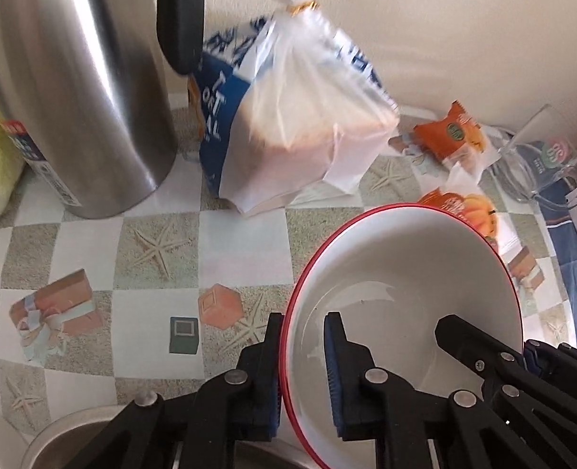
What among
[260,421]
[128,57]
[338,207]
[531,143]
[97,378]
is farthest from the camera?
[531,143]

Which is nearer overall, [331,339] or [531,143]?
[331,339]

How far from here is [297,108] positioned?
0.135m

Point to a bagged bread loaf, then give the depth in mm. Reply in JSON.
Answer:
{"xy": [297, 119], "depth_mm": 136}

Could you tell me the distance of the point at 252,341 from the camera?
0.184 m

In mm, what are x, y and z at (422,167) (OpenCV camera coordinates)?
(139, -71, 275)

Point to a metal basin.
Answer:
(65, 438)

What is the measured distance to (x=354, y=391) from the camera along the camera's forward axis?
0.246ft

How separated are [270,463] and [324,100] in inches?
7.32

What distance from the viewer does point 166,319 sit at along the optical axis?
0.181m

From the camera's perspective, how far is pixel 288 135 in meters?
0.136

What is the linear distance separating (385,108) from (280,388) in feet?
0.525

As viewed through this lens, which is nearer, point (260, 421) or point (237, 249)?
point (260, 421)

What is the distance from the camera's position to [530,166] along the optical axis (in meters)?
0.278

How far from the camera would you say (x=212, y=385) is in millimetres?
74

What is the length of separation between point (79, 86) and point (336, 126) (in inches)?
5.65

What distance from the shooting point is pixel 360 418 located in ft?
0.215

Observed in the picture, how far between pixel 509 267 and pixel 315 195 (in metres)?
0.223

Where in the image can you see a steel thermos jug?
[70, 77]

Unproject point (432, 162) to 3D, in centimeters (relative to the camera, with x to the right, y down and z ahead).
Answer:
(15.5, -7.9, 28.2)
